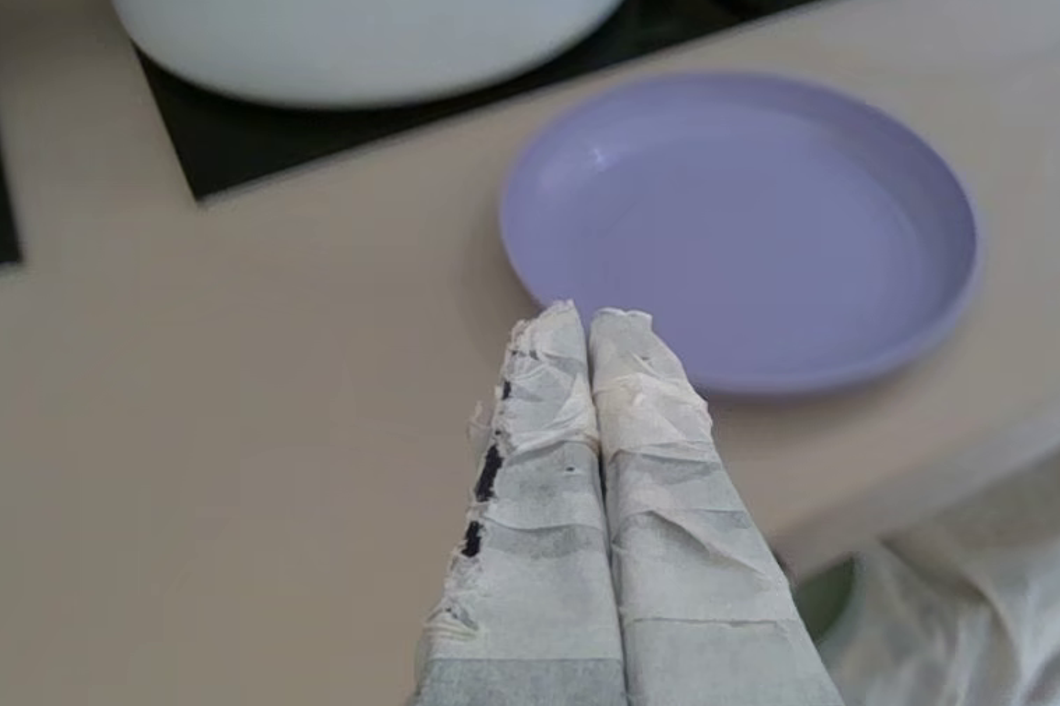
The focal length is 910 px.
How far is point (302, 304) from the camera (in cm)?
40.0
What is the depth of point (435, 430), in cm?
35.4
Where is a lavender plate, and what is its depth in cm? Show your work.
Pixel: (728, 200)
Endpoints: (554, 121), (947, 335)
Size in the image = √((947 − 554)² + (335 − 121)²) = 447 px
True size ≈ 20.2 cm
Distance = focal length × true size / size in the image = 910 × 20.2 / 447 = 41.1 cm
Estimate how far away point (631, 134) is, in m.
0.448
